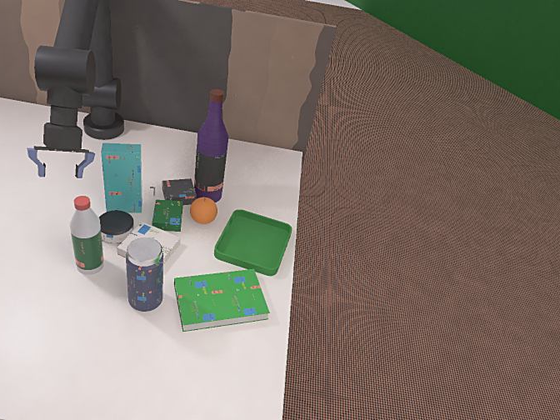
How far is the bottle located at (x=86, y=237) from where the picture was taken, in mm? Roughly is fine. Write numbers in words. nine hundred nineteen millimetres
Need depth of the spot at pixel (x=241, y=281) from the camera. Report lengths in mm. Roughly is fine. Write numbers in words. one thousand twenty-two millimetres
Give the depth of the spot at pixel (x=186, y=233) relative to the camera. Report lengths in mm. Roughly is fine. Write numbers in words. one thousand one hundred thirty-three millimetres
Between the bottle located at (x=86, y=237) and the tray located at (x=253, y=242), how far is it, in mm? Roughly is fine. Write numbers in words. three hundred ninety-six millimetres
